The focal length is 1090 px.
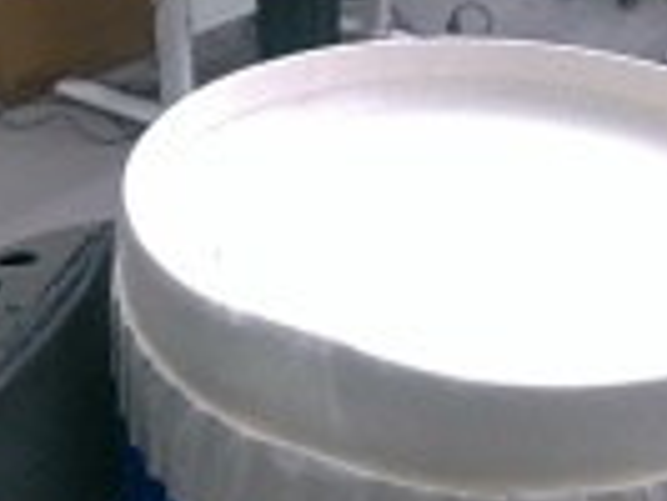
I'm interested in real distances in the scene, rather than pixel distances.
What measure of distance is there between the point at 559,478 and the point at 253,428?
0.020 m

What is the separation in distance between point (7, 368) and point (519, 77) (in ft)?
0.199

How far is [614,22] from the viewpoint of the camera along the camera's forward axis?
308.8 centimetres

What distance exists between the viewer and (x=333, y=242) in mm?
84

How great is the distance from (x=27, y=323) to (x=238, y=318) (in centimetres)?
2.1

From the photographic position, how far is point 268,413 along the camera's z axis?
72 millimetres

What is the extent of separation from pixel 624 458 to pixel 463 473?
10 mm

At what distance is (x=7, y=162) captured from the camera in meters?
2.286

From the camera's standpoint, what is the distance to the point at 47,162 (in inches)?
90.09

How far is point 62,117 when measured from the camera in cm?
247.0

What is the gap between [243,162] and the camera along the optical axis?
0.094m

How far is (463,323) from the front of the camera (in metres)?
0.075

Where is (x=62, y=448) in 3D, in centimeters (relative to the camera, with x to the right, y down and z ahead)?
(-2.1, 1.5, 8.4)

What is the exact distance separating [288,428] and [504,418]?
14 millimetres

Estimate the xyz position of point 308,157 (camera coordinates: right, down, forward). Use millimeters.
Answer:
(-2, -8, 96)

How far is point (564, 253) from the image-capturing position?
3.33 inches

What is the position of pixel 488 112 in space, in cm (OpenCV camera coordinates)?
(1.5, -1.4, 10.8)

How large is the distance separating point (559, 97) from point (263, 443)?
57 millimetres
